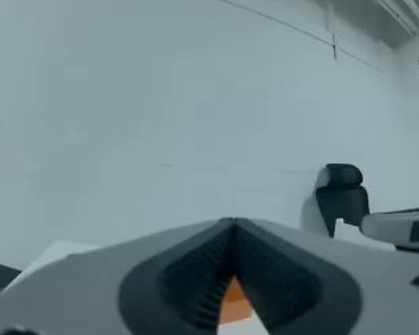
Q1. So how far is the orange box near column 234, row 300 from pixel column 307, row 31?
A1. That's roughly 1750 mm.

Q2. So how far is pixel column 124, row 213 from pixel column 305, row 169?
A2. That's roughly 1067 mm.

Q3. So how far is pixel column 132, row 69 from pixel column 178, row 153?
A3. That's roughly 476 mm.

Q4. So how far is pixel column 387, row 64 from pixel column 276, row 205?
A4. That's roughly 2324 mm.

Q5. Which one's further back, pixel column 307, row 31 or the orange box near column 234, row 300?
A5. I'd go with pixel column 307, row 31.

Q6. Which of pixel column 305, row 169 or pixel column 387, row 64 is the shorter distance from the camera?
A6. Pixel column 305, row 169 is the nearer one.

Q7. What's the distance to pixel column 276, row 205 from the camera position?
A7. It's roughly 1163 mm from the lens.

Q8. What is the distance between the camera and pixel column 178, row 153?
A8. Depth: 982 mm.

